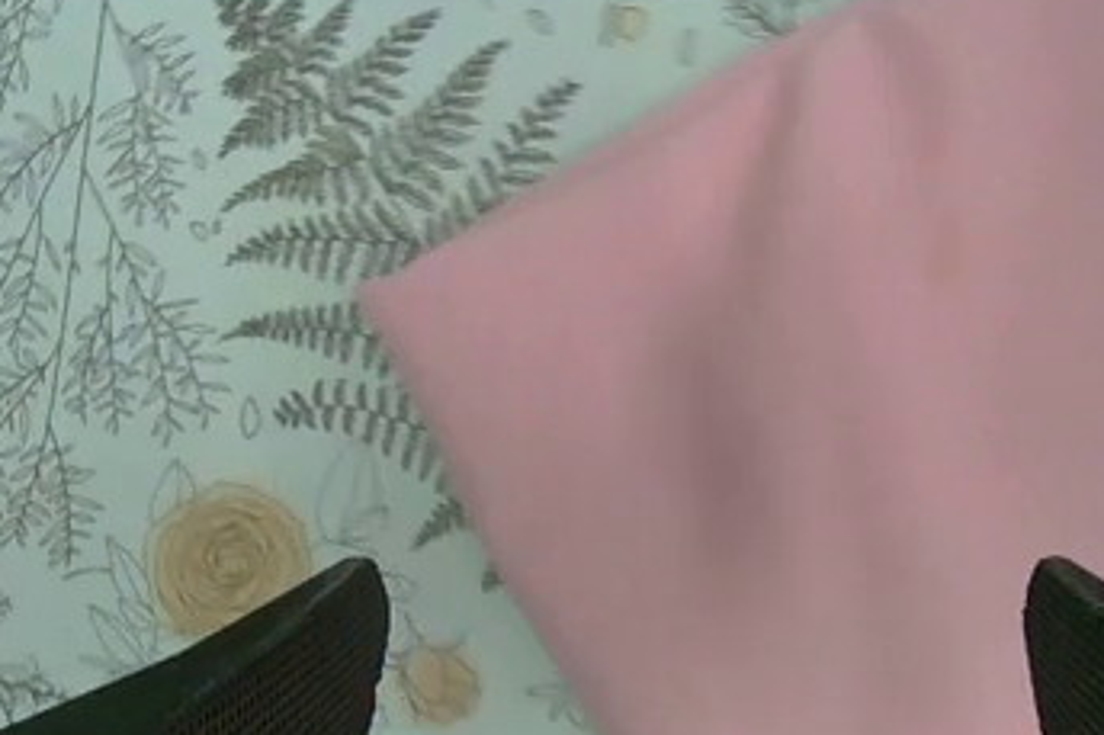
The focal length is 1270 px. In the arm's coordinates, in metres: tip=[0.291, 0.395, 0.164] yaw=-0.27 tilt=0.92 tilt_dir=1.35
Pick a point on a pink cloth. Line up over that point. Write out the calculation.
Pink cloth: at (1009, 271)
Spot straight below the gripper: (749, 539)
Offset right in the picture ≈ 0.058 m
Offset up in the picture ≈ 0.061 m
Picture right, in the arm's axes = (cos(yaw), sin(yaw)) = (cos(-0.27), sin(-0.27)) = (0.964, -0.267)
Picture up, in the arm's axes = (-sin(yaw), cos(yaw)) = (0.267, 0.964)
Move = offset right * picture right + offset up * picture up = 0.058 * (0.964, -0.267) + 0.061 * (0.267, 0.964) = (0.072, 0.043) m
New position = tip + move = (0.291, 0.395) + (0.072, 0.043) = (0.363, 0.438) m
Length of the move = sqrt(0.072^2 + 0.043^2) = 0.084 m
Lined up before the move (within 0.02 m)? 0.084 >= 0.02, so no
